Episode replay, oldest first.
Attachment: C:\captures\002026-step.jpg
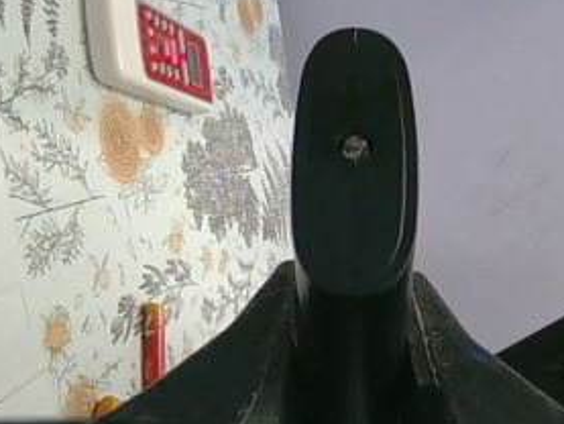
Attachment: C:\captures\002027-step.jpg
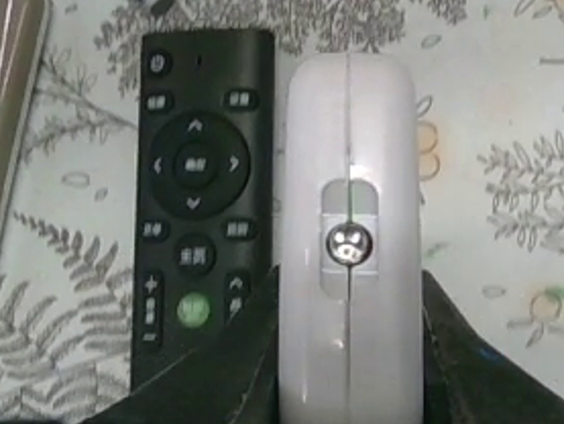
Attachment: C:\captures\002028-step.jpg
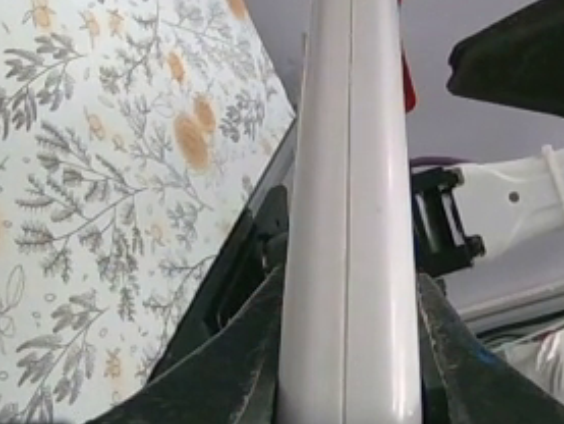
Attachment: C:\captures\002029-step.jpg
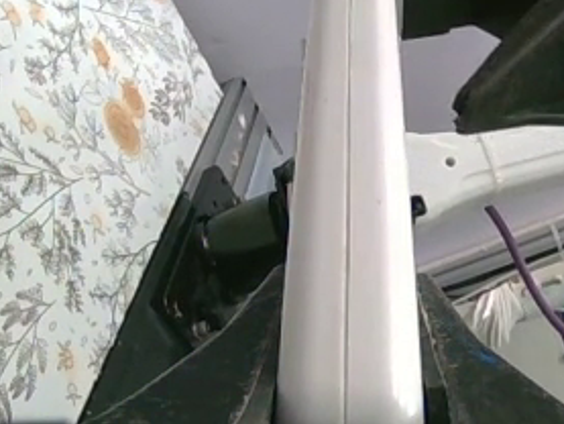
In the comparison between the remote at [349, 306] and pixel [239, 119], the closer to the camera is the remote at [349, 306].
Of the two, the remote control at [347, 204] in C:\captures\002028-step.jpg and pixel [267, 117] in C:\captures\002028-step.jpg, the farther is pixel [267, 117] in C:\captures\002028-step.jpg.
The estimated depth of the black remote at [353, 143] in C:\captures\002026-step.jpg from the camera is 91 mm.
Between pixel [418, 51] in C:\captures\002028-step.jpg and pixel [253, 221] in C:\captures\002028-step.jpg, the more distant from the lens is pixel [418, 51] in C:\captures\002028-step.jpg.
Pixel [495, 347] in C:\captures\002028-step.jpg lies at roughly 866 mm from the camera.
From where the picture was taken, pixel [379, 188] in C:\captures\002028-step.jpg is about 107 mm away.
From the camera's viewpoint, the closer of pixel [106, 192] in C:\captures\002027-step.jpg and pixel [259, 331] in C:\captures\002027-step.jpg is pixel [259, 331] in C:\captures\002027-step.jpg.
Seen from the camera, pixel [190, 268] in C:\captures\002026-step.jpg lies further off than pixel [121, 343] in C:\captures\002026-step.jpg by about 93 mm.
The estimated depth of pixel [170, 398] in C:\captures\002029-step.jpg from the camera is 90 mm.
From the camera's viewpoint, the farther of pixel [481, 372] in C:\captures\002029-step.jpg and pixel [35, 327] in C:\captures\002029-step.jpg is pixel [35, 327] in C:\captures\002029-step.jpg.
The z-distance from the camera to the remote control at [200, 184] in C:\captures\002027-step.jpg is 224 mm.
